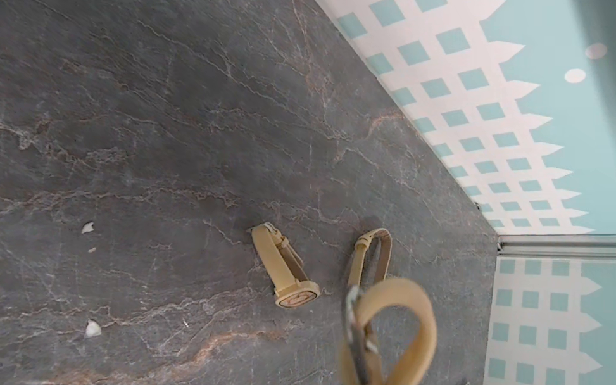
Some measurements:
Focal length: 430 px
how far is the spot at pixel (513, 344) from the spot at pixel (439, 181) in real life
Use centimetres. Tell me briefly.
Answer:
Estimated: 35.5 cm.
More than 66 cm between the camera and the spot at pixel (86, 284)? True or false?
Answer:
False.
Figure out whether the spot at pixel (377, 121) or the spot at pixel (509, 331) is nearer the camera. Answer in a sentence.
Answer:
That's the spot at pixel (377, 121).
